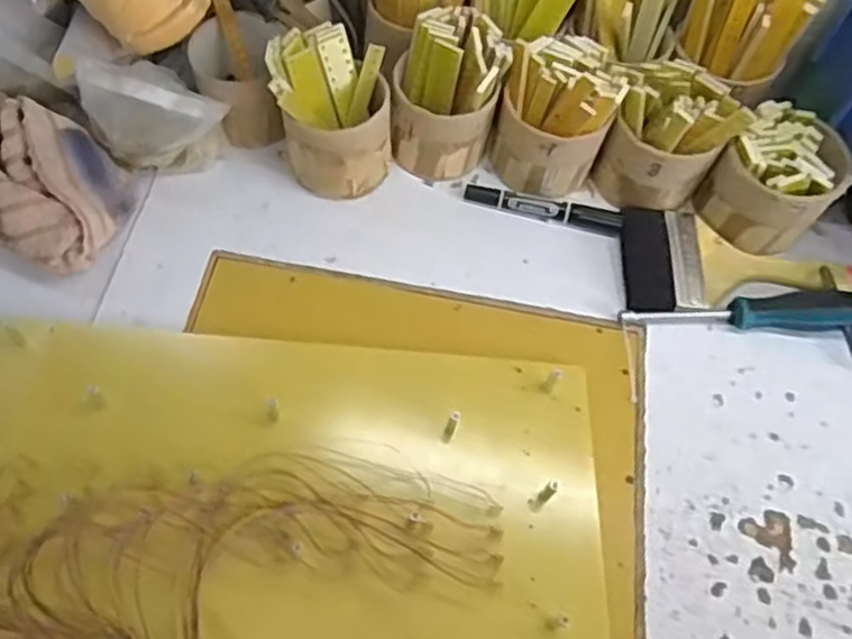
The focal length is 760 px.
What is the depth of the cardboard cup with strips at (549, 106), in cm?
68.6
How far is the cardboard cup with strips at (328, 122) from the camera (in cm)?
69.0
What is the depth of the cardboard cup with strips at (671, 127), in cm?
67.9
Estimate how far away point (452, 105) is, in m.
0.65
